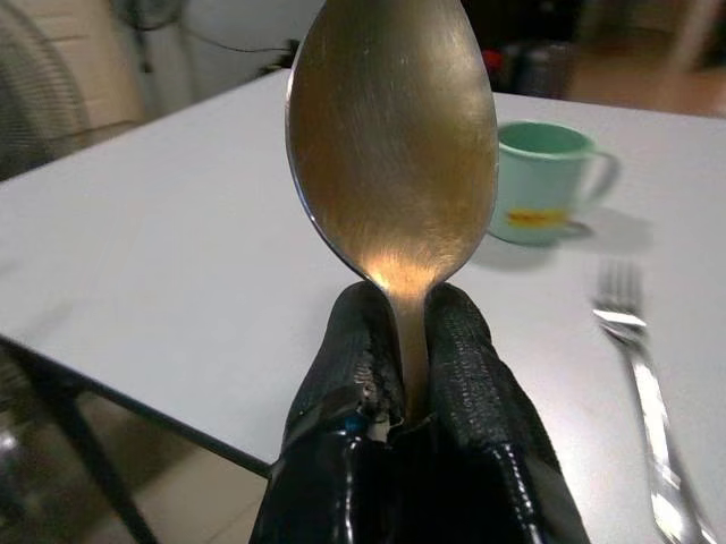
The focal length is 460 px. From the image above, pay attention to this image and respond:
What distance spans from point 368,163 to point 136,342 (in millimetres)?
226

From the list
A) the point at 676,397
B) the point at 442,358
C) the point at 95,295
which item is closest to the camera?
the point at 442,358

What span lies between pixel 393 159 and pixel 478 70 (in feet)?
0.110

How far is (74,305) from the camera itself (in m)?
0.301

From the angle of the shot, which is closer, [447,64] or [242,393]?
[447,64]

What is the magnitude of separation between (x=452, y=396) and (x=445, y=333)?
20mm

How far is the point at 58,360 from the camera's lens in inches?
10.21

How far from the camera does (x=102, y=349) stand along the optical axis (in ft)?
0.877

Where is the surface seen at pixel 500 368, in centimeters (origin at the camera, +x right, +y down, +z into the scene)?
(2.1, 1.5, 6.9)

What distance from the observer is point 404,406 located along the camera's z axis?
6.8 centimetres

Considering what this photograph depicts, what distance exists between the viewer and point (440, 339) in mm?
80

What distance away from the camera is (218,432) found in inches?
8.68

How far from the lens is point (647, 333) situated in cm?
26.3

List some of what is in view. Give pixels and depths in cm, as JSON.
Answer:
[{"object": "gold-toned spoon", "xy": [390, 136], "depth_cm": 10.4}, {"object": "silver fork", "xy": [640, 374], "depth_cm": 23.9}]

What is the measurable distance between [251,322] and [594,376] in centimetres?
19.5

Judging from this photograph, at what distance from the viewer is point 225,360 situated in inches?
10.14

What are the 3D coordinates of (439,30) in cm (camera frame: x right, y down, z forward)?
(1.8, -5.6, 10.8)

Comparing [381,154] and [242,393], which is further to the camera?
[242,393]
